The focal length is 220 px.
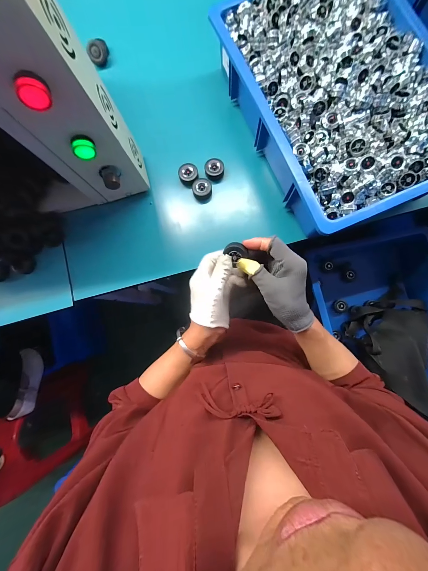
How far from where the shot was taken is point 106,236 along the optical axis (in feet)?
1.615

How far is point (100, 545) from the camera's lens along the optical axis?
0.169 meters

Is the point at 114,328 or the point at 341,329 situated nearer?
the point at 341,329

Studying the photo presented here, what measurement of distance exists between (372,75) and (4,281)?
707 mm

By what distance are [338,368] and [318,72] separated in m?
0.466

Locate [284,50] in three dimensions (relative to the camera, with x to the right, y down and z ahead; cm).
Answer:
(11.4, -37.9, 35.9)

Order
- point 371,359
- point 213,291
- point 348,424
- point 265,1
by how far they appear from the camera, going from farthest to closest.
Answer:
point 371,359 → point 265,1 → point 213,291 → point 348,424

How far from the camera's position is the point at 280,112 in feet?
1.185

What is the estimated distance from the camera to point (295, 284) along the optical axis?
12.71 inches

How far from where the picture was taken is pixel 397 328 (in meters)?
0.539

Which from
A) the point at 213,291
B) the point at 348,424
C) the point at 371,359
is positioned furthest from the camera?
the point at 371,359

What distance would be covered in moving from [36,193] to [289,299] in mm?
481

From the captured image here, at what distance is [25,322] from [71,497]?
1158mm

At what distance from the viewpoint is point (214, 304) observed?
324 millimetres

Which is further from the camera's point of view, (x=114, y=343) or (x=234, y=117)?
(x=114, y=343)

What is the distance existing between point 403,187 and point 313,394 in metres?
0.334

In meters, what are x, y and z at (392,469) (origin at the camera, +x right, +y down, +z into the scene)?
(0.149, 0.154, 0.186)

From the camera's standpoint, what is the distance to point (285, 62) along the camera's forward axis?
359 mm

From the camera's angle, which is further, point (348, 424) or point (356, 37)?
point (356, 37)

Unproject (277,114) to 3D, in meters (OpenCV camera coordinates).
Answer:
(0.104, -0.278, 0.361)

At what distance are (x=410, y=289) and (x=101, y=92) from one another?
78.3cm

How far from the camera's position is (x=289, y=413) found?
0.841ft

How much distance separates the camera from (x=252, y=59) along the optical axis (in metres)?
0.370
